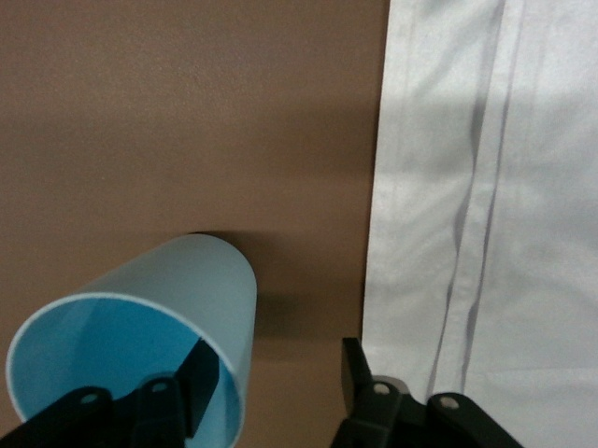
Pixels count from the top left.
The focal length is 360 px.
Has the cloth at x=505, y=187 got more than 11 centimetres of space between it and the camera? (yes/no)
Yes.
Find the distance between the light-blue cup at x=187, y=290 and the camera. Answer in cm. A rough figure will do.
Maybe 12 centimetres.
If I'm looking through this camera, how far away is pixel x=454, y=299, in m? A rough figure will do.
0.18 metres or so.
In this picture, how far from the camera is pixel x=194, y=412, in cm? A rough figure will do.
Roughly 13 centimetres from the viewpoint.
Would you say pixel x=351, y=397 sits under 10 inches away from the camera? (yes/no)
Yes.
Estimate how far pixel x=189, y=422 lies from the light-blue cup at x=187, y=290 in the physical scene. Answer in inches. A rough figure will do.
roughly 2 inches
